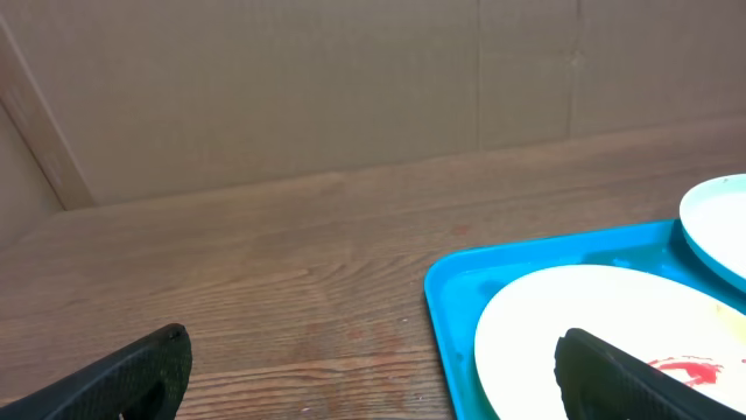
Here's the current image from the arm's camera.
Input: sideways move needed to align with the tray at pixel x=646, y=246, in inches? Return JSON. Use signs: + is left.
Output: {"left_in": -10.1}
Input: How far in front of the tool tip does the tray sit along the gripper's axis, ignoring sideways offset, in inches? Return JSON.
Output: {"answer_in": 9.2}
